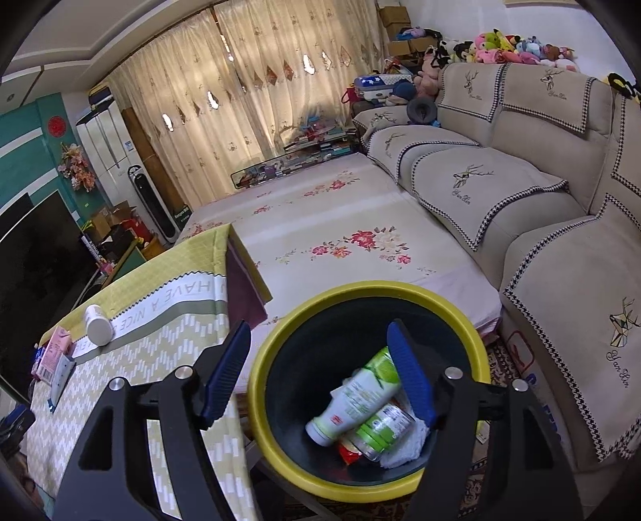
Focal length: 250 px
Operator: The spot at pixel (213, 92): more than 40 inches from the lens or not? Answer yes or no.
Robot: yes
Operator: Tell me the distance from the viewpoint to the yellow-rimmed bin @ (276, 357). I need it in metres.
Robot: around 0.257 metres
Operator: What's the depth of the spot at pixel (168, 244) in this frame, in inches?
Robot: around 87.1 inches
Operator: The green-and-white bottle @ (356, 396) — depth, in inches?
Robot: around 9.9 inches
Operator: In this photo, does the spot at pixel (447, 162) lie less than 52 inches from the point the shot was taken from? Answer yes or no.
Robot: yes
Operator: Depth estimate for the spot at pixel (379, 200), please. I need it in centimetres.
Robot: around 137.6 centimetres
